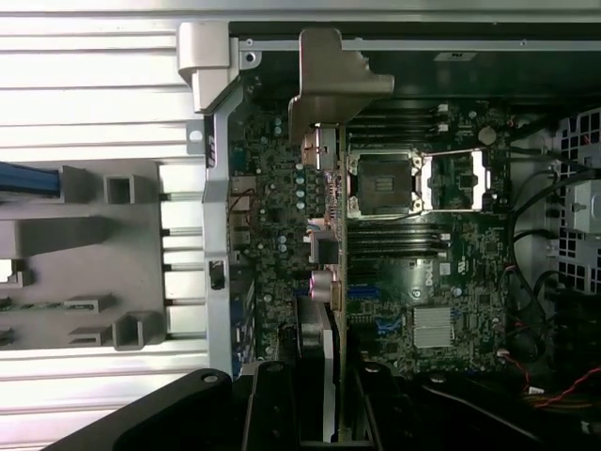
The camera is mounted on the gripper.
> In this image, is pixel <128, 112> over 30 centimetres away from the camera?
yes
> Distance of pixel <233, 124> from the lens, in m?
0.300
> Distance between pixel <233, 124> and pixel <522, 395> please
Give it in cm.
38.9
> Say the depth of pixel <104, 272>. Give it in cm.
41.0
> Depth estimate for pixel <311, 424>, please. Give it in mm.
120
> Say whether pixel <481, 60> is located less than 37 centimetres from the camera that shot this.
yes
